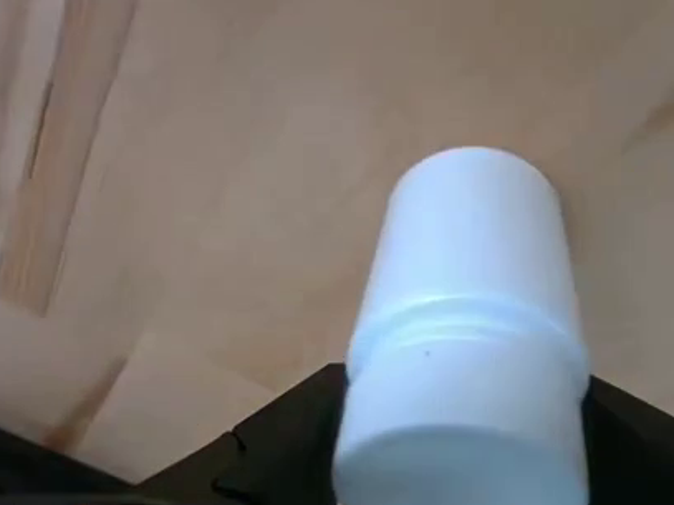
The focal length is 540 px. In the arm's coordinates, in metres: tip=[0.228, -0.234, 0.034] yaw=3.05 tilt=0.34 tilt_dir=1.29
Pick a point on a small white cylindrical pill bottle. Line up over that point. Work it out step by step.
Small white cylindrical pill bottle: pixel (457, 413)
Where the gripper would land: (462, 396)
Offset right in the image ~ -0.002 m
Offset up in the image ~ 0.027 m, ignoring height (the point only appears below the landing spot because of the viewpoint)
Image right, in the arm's axes = (cos(yaw), sin(yaw)) = (cos(3.05), sin(3.05)) = (-0.996, 0.091)
Image up, in the arm's axes = (-sin(yaw), cos(yaw)) = (-0.091, -0.996)
Move = offset right * image right + offset up * image up = -0.002 * (-0.996, 0.091) + 0.027 * (-0.091, -0.996) = (0.000, -0.027) m
New position = tip + move = (0.228, -0.234) + (0.000, -0.027) = (0.228, -0.261) m
Length of the move = sqrt(0.000**2 + (-0.027)**2) = 0.027 m
Lined up before moving (within 0.02 m)? 0.027 >= 0.02, so no
